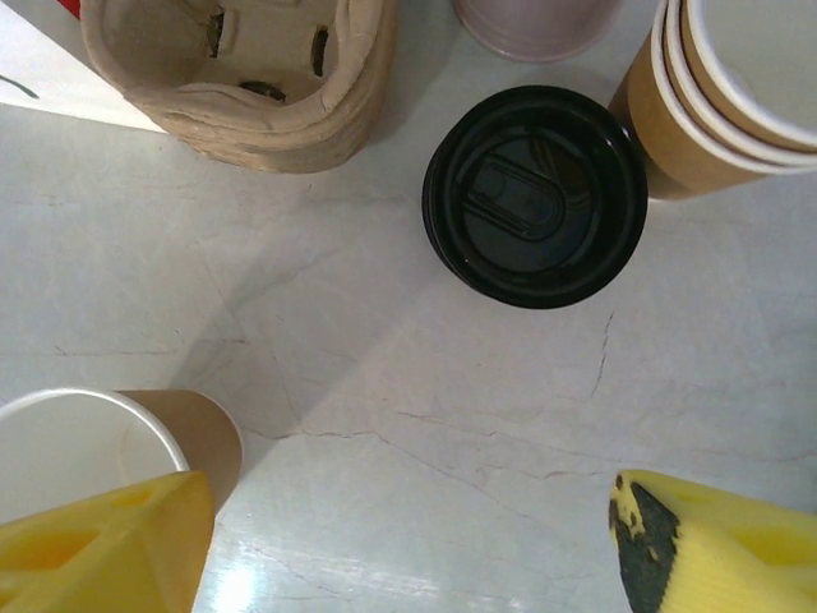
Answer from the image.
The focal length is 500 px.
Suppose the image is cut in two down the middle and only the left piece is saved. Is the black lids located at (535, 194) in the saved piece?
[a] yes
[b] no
b
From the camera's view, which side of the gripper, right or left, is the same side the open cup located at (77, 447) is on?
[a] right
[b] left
b
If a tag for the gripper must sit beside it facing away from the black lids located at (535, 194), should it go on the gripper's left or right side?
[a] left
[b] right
a
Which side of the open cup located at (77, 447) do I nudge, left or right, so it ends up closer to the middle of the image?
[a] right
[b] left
b
